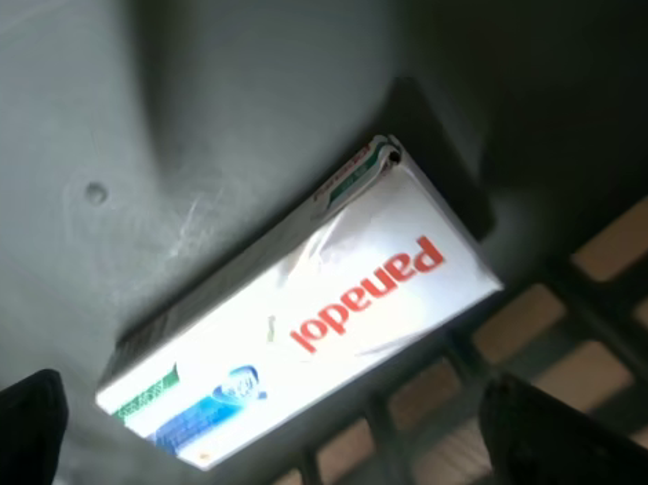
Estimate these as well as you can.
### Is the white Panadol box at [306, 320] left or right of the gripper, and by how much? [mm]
About 12 millimeters right, I think.

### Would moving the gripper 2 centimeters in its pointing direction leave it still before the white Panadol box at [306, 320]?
Yes.

